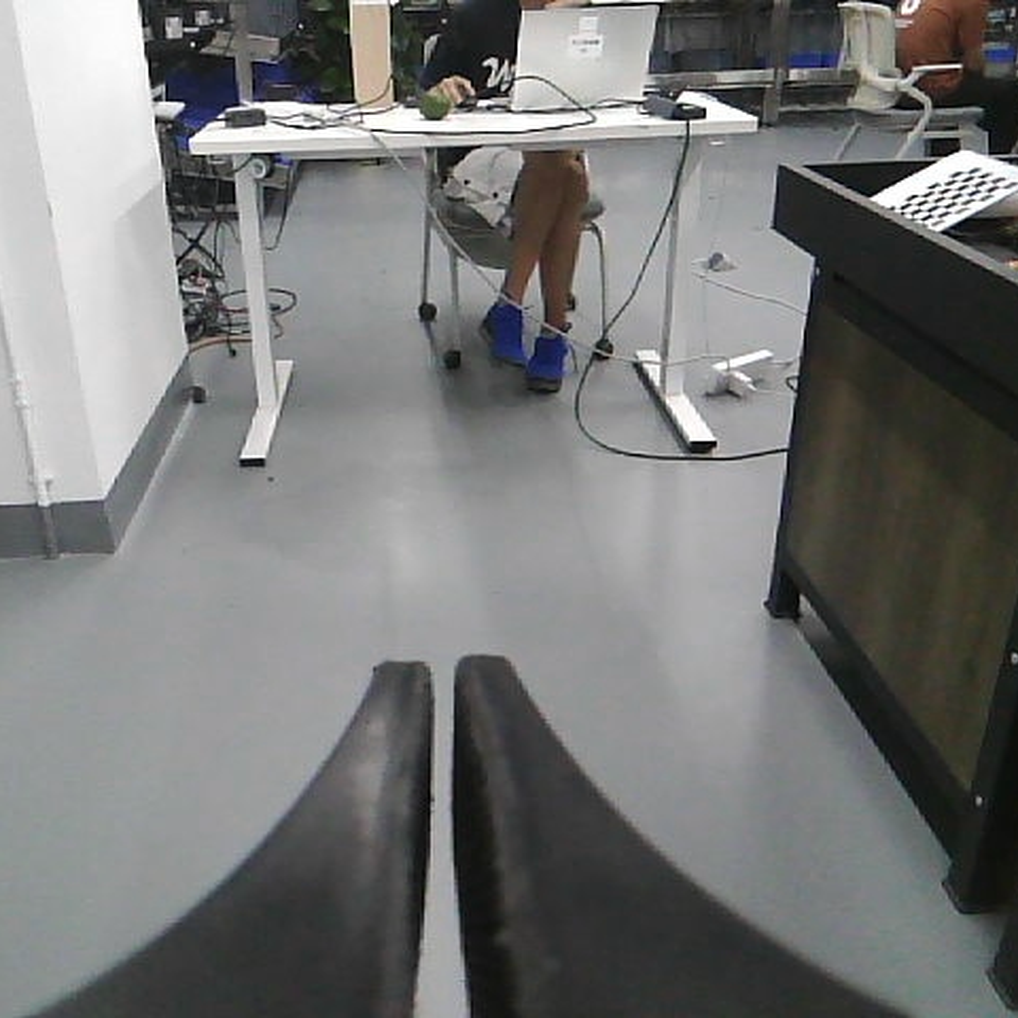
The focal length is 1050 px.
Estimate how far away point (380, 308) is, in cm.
362.7
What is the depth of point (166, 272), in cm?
267.6
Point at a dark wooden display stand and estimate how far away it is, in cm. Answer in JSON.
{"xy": [957, 391], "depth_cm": 120.9}
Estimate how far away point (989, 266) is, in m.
1.087
